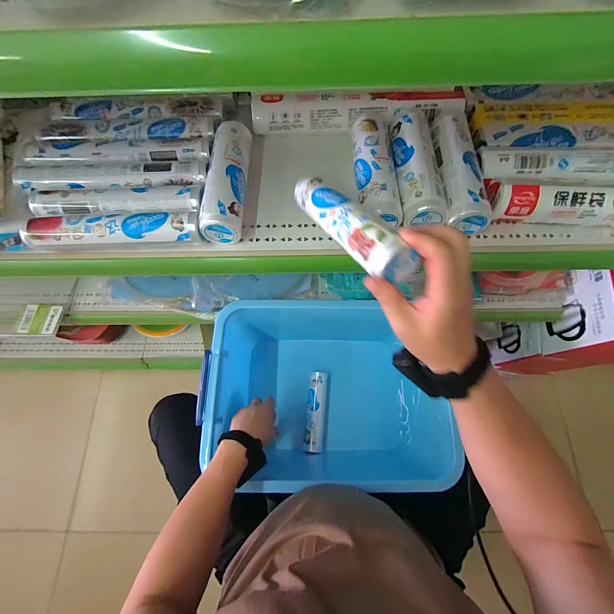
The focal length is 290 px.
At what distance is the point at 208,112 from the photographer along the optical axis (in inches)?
19.28

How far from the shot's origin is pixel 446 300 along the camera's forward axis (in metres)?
0.259

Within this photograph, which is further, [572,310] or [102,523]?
[102,523]

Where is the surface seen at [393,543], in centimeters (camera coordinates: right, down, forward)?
(9.9, 26.9, 32.9)

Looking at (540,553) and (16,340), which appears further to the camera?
(16,340)

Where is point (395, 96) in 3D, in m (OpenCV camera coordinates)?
(0.146, -0.348, 0.478)

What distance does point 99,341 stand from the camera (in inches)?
40.16

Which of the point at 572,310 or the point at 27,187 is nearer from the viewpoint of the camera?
the point at 27,187

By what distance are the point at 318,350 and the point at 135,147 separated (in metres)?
0.648

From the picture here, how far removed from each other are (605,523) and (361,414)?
1.246m

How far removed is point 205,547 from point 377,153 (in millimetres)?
602

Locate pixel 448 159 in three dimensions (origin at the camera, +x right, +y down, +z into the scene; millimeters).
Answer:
(209, -217, 425)

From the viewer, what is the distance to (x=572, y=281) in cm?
65.7

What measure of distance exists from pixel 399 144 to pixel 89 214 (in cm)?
47.4

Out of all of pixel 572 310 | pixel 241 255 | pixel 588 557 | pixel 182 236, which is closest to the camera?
pixel 588 557

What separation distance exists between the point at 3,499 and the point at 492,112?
2.117 meters

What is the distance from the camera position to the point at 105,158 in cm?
45.5

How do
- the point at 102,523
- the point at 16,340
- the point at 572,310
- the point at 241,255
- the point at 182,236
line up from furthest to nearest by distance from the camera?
1. the point at 102,523
2. the point at 16,340
3. the point at 572,310
4. the point at 241,255
5. the point at 182,236

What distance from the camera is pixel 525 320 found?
0.779 m

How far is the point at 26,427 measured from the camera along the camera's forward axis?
51.35 inches

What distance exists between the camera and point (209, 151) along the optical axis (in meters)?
0.460

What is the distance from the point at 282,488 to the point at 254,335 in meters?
0.436

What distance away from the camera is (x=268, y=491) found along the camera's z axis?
52.4 centimetres
